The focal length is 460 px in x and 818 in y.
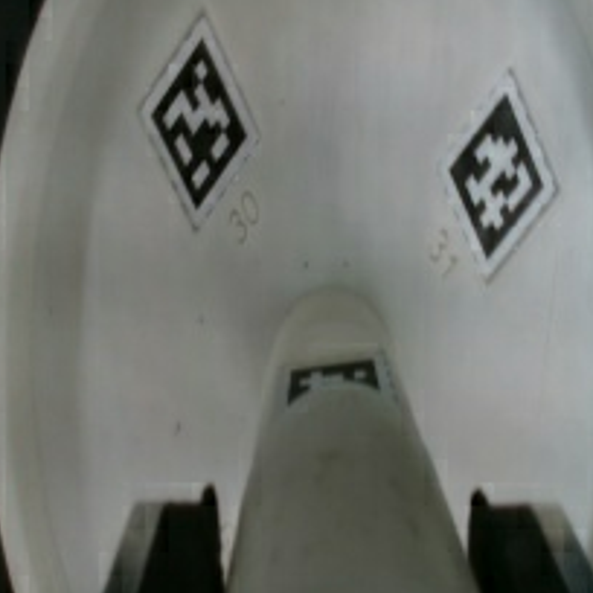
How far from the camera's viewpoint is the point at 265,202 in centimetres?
14.0

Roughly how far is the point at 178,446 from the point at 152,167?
5.1 centimetres

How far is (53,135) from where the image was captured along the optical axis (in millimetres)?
138

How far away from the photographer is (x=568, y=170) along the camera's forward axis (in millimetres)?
134

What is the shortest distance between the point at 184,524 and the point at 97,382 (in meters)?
0.083

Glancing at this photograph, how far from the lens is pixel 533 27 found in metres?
0.130

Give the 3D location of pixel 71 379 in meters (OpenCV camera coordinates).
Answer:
(-0.072, 0.015, 0.149)

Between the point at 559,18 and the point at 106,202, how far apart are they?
0.448 ft

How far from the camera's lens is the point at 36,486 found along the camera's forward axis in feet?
0.493

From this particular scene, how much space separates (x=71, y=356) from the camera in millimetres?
148

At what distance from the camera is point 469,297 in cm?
14.1

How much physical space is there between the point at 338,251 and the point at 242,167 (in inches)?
1.28

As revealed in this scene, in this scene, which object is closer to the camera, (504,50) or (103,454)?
(504,50)

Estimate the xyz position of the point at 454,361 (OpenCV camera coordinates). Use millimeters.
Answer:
(50, 12, 143)

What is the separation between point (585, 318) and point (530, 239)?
2.3 cm

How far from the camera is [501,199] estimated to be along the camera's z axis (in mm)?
137

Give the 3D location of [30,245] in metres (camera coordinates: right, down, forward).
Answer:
(-0.080, -0.009, 0.141)

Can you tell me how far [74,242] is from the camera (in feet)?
0.472

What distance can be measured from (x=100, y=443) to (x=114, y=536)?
0.061ft
